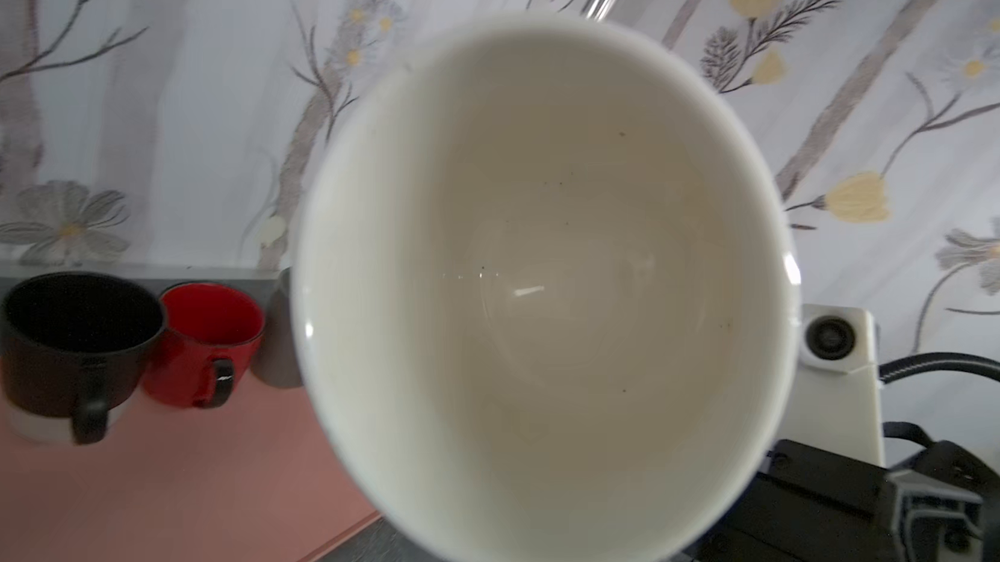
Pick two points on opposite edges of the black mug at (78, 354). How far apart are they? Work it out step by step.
True size ~ 12.4 cm
Endpoints: (72, 440), (85, 272)
Size in the image = sqrt((85 - 72)**2 + (440 - 272)**2) = 169 px
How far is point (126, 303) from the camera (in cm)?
34.1
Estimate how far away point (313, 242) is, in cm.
6.3
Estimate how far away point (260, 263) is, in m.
0.629
